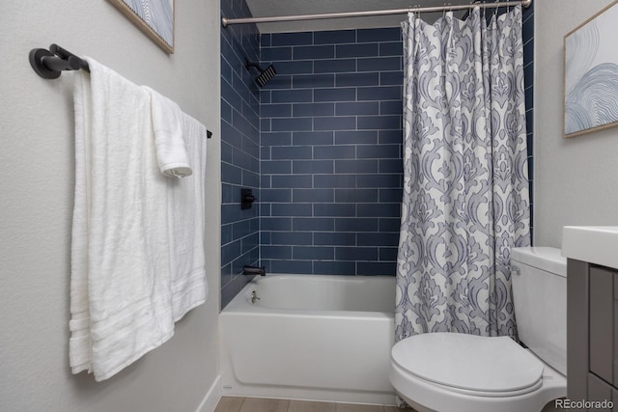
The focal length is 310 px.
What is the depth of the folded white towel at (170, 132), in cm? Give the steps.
Opposite edges: (161, 94), (176, 177)
True size ~ 25.1 cm
Apparent size = sqrt((176 - 161)**2 + (177 - 94)**2) = 84 px
Distance from the camera = focal length * true size / apparent size = 310 * 25.1 / 84 = 92.6 cm
